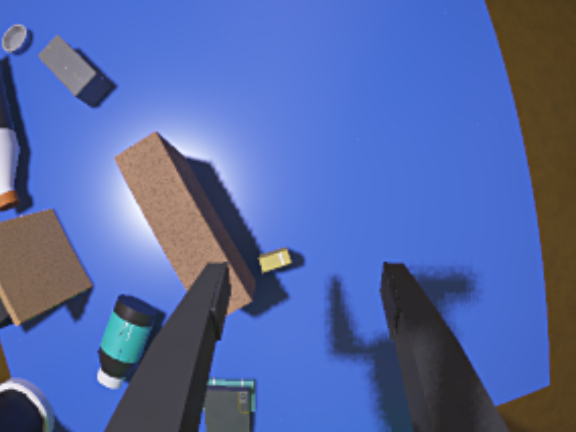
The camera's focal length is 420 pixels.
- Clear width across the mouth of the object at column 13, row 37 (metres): 0.033 m
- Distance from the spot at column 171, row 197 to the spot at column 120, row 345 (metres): 0.180 m
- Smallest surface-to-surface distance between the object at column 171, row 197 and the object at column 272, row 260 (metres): 0.015 m
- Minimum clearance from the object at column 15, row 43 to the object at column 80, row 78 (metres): 0.059 m
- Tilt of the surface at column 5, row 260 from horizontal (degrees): 67 degrees
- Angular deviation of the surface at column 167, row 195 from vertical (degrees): 90 degrees
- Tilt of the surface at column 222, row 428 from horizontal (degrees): 8 degrees
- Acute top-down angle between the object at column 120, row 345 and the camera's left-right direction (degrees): 64 degrees
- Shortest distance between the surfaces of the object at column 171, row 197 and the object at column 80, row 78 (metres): 0.113 m
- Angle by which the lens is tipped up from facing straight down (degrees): 3 degrees
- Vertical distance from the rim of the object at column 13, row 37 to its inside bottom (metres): 0.013 m
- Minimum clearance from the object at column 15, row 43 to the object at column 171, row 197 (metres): 0.252 m
